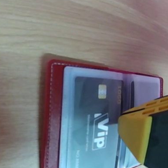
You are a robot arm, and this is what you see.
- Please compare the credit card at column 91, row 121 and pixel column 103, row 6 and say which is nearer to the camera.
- the credit card at column 91, row 121
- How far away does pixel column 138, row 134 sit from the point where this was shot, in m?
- ~0.118 metres
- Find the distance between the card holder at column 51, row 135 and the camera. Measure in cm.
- ~12.5 centimetres
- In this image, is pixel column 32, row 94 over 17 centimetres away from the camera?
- no
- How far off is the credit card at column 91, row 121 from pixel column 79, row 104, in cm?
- ~1.8 centimetres
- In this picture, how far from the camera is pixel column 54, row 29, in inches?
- ~5.3 inches
